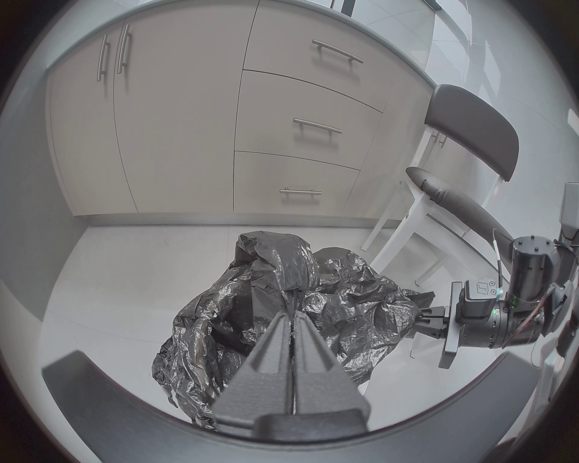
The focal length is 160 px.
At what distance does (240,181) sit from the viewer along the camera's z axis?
478 millimetres

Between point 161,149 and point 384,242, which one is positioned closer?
point 161,149

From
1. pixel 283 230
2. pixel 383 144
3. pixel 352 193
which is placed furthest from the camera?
pixel 283 230

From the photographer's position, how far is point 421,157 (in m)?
0.406

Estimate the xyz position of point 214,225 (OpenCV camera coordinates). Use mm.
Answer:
(-324, -28, 634)

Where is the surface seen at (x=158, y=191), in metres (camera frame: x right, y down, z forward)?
(-0.433, -0.135, 0.415)

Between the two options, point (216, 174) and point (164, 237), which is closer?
point (216, 174)

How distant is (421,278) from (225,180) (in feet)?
3.077

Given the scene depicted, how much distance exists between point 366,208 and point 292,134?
0.493m

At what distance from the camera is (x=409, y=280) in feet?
2.046

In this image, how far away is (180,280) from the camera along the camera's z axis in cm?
42.2

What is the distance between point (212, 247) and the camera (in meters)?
0.547

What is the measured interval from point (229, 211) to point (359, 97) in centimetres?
57.4

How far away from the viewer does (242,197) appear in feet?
1.706

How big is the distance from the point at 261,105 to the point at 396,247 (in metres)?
0.467

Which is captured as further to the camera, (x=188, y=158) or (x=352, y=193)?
(x=352, y=193)

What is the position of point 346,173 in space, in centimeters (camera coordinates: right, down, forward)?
(21.5, -22.0, 54.4)

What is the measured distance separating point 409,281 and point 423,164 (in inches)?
22.72

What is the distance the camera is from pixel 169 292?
38.4 cm

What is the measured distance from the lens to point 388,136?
463 mm

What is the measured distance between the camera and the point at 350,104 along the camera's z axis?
0.371m

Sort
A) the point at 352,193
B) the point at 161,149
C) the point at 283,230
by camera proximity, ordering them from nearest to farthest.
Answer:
the point at 161,149 → the point at 352,193 → the point at 283,230

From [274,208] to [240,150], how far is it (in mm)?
243
